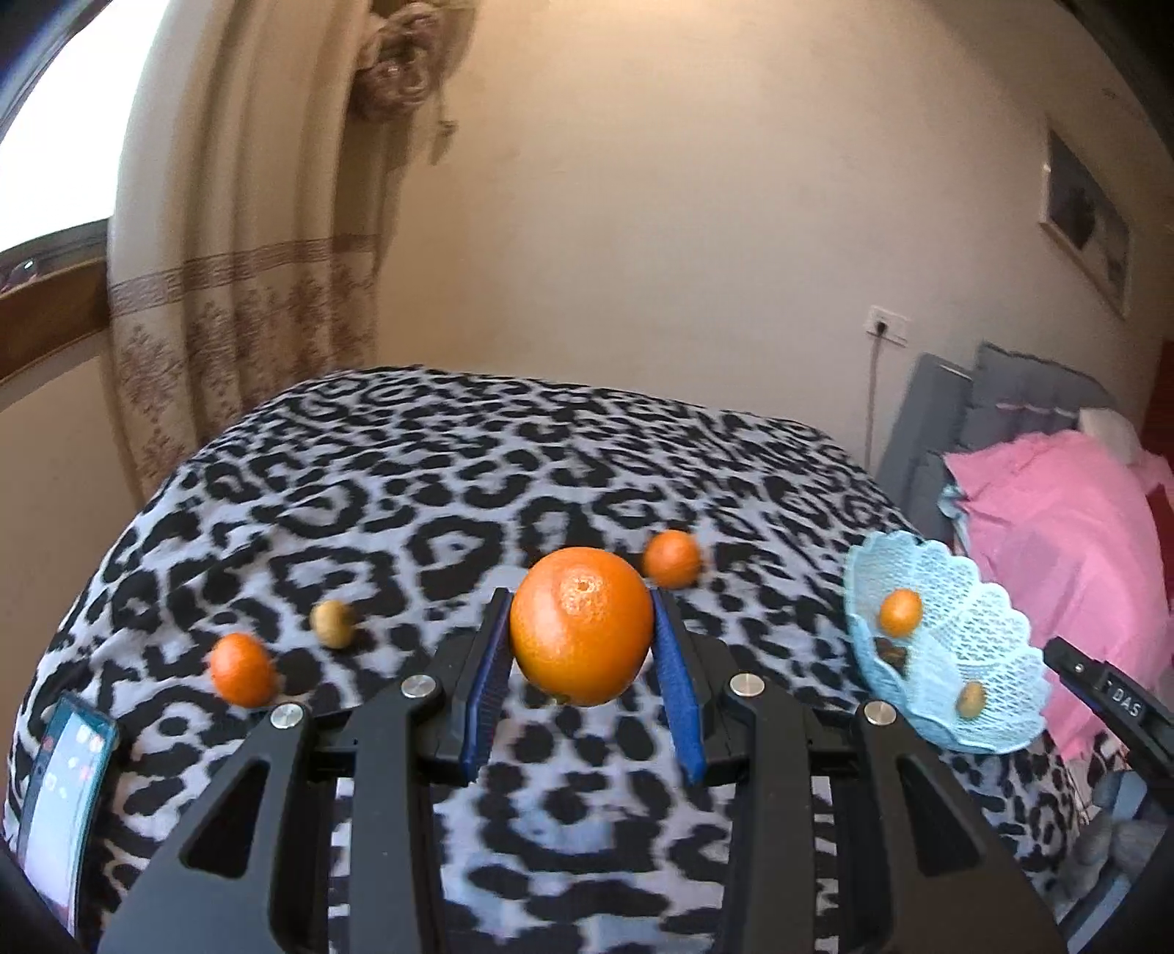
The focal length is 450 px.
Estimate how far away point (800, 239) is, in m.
1.03
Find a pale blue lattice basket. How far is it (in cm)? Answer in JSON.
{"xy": [955, 643], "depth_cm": 27.1}
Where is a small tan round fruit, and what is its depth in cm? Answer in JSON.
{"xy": [332, 621], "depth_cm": 21.2}
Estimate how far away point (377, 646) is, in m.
0.23
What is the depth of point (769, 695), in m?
0.07
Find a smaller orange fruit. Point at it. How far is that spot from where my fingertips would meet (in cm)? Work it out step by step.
Where the fingertips would meet: at (580, 602), depth ≈ 13.1 cm
Smaller orange fruit: at (674, 555), depth ≈ 29.4 cm
Forward = object depth − fingertip depth = 29.4 − 13.1 = 16.3 cm
Right of the fingertips ≈ 6.2 cm
Down from the fingertips ≈ 1.2 cm
Straight-line distance = √(forward² + right² + down²) = √(16.3² + 6.2² + 1.2²) = 17.5 cm
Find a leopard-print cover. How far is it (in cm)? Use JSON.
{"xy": [393, 492], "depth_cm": 33.6}
